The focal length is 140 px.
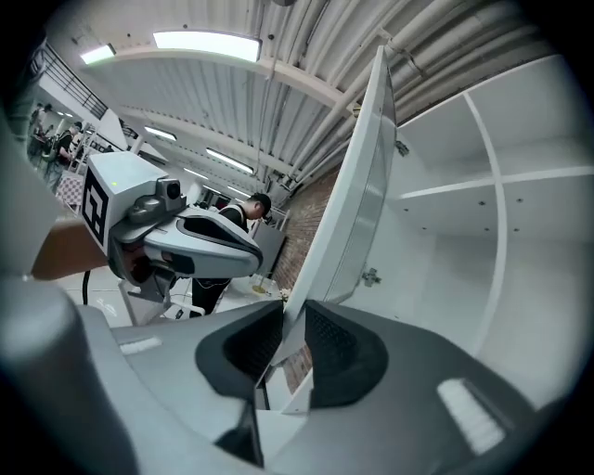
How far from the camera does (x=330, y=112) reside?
40.75 inches

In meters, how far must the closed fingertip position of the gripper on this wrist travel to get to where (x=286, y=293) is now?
1.456

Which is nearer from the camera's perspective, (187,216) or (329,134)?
(187,216)

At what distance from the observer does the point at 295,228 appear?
2.373 m

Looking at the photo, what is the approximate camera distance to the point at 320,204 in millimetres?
1759

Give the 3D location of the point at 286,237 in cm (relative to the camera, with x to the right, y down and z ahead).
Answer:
(-16.7, 9.0, 272.2)

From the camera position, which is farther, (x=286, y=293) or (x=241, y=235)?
(x=286, y=293)

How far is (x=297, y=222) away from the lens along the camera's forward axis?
2431 millimetres

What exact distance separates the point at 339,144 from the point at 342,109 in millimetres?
465

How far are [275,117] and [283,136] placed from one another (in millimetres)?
424

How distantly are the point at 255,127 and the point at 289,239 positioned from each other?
213.2cm

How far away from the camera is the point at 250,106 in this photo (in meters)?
1.659

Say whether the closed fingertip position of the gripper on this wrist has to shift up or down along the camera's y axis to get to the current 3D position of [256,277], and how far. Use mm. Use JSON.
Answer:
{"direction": "down", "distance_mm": 546}

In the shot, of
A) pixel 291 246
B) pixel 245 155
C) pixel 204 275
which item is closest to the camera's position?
pixel 204 275

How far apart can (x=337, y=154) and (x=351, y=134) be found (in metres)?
0.362

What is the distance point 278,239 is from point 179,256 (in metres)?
2.531

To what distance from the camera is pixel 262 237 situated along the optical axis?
8.200ft

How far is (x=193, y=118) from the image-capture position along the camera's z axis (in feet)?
7.091

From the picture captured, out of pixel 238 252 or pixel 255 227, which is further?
pixel 255 227

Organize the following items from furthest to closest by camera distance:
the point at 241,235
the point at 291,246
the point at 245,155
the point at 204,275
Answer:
the point at 245,155 → the point at 291,246 → the point at 241,235 → the point at 204,275

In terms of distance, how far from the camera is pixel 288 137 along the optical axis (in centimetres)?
215.3

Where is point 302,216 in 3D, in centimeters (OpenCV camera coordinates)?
(11.8, -27.6, 230.8)

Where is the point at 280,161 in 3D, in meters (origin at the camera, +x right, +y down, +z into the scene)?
(-0.323, -1.634, 3.015)

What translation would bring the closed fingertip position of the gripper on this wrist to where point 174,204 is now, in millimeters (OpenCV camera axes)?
(-138, -88, 32)

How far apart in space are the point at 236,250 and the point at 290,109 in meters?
2.201

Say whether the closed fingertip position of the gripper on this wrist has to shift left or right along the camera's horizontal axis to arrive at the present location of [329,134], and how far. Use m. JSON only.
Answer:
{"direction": "right", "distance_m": 0.398}

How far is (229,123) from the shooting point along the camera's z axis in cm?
219.1
